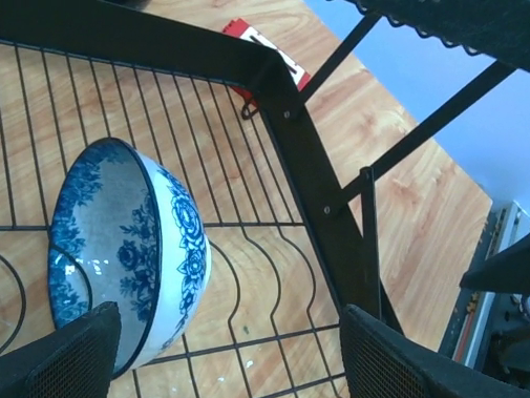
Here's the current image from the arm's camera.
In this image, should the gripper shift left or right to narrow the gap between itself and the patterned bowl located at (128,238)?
left
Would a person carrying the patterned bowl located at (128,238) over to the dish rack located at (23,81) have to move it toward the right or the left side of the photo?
left
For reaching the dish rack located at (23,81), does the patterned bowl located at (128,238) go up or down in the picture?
up
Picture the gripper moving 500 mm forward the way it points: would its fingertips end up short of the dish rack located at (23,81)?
no
